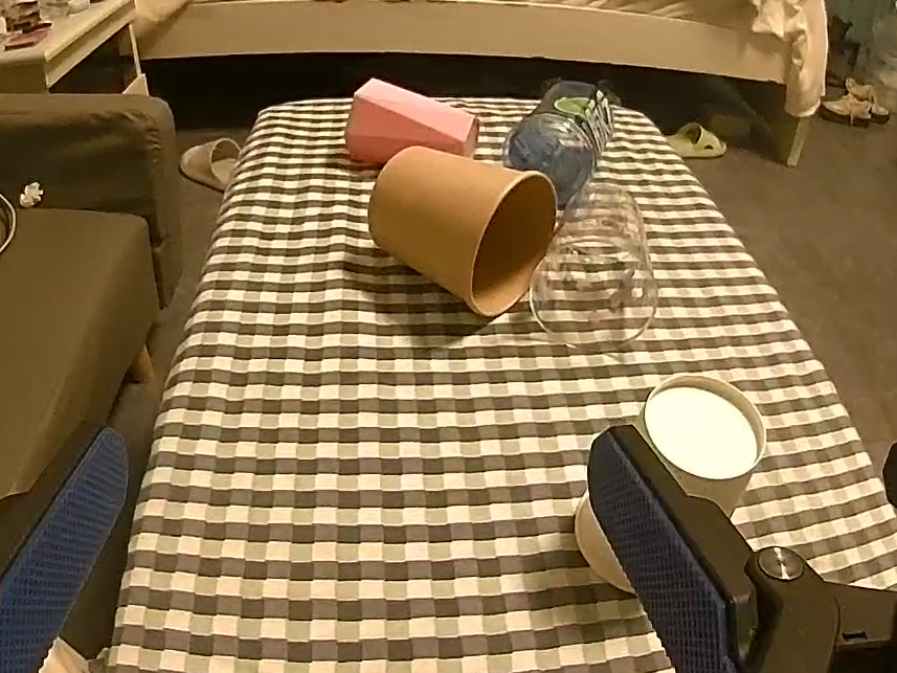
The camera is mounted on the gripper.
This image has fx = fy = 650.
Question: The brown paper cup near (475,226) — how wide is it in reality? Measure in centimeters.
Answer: 7.5

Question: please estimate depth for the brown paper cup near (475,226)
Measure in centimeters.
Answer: 34.3

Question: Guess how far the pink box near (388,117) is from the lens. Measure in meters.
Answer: 0.499

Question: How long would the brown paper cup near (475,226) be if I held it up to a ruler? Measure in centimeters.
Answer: 11.6

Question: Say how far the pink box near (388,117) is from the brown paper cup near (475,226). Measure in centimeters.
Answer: 18.6

